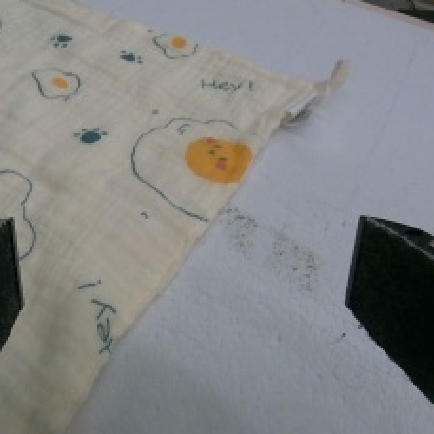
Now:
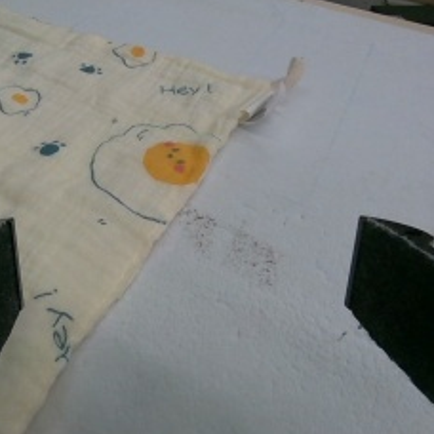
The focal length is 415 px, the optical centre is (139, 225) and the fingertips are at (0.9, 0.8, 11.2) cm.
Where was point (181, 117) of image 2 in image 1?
[223, 114]
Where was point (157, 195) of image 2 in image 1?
[199, 191]
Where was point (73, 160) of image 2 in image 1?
[114, 150]
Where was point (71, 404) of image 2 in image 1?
[113, 397]
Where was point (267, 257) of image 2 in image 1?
[308, 262]
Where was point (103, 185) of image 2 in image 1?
[145, 178]
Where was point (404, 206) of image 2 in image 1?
out of view
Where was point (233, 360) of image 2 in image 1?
[273, 364]
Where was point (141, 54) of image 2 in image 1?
[182, 45]
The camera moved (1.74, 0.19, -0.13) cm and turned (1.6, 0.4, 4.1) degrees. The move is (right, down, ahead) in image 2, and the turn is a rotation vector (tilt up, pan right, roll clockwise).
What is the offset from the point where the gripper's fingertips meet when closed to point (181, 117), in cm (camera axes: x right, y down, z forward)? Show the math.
Same point in image 1: (223, 114)
Lens distortion: small
Without the rotation = (223, 114) rotated by (-1.6, -0.4, -4.1) degrees = (212, 121)
Disparity in x = 212 − 181 = 31 px
Pixels from centre = 212 − 139 = 73 px
Depth = (focal length × move right − pixels from centre × move ahead) / disparity = (415 × 1.74 − 73 × (-0.13)) / 31 = (722.1 − (-9.49)) / 31 = 731.59 / 31 = 23.6 cm
Right of the camera = (x − centre x) × depth / focal length = (181 − 139) × 23.6 / 415 = 2.4 cm
Down from the camera = (y − centre y) × depth / focal length = (117 − 225) × 23.6 / 415 = -6.1 cm
From the fingertips = (right, down, depth) − fingertips = (2.4, -6.1, 23.6) − (0.9, 0.8, 11.2) = (1.5, -6.9, 12.4) cm
Between the fingers? no
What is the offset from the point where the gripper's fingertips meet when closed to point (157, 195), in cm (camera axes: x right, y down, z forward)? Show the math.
Same point in image 1: (199, 191)
Lens distortion: small
Without the rotation = (199, 191) rotated by (-1.6, -0.4, -4.1) degrees = (194, 199)
Disparity in x = 194 − 157 = 37 px
Pixels from centre = 194 − 139 = 55 px
Depth = (focal length × move right − pixels from centre × move ahead) / disparity = (415 × 1.74 − 55 × (-0.13)) / 37 = (722.1 − (-7.15)) / 37 = 729.25 / 37 = 19.7 cm
Right of the camera = (x − centre x) × depth / focal length = (157 − 139) × 19.7 / 415 = 0.9 cm
Down from the camera = (y − centre y) × depth / focal length = (195 − 225) × 19.7 / 415 = -1.4 cm
From the fingertips = (right, down, depth) − fingertips = (0.9, -1.4, 19.7) − (0.9, 0.8, 11.2) = (0.0, -2.2, 8.5) cm
Between the fingers? no
